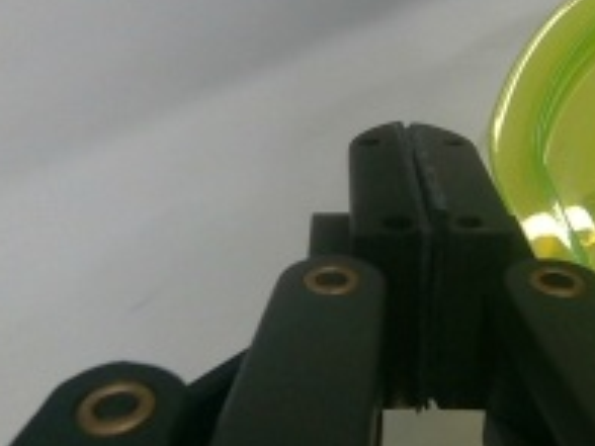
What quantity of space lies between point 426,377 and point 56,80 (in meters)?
0.148

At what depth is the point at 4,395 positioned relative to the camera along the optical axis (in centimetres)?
15.4

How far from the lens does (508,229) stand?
0.281 ft

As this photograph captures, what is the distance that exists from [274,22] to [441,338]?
0.131 metres

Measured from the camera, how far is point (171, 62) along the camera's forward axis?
18.9 centimetres

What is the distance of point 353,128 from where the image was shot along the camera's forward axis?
0.568 feet

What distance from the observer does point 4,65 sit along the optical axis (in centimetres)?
19.6

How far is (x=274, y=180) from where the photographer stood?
0.169m

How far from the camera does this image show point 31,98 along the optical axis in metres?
0.190

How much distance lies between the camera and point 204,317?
0.156 meters

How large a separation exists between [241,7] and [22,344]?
0.358 feet

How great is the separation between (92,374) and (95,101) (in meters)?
0.133

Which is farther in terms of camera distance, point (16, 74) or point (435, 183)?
point (16, 74)

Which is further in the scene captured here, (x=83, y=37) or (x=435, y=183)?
(x=83, y=37)

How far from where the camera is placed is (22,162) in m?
0.181

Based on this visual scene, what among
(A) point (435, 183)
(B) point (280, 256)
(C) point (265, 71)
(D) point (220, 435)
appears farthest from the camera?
(C) point (265, 71)

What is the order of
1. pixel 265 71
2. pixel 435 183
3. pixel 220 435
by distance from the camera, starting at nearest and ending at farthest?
pixel 220 435 < pixel 435 183 < pixel 265 71

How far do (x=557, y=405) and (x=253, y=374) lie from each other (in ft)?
0.096

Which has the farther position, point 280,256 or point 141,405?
point 280,256

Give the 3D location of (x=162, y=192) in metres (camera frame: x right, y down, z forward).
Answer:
(-0.034, -0.008, 0.172)

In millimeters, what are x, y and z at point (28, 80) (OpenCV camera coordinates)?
(-75, -41, 193)

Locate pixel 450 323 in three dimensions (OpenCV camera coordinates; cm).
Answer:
(2.0, 1.3, 8.6)

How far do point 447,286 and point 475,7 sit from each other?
0.418ft
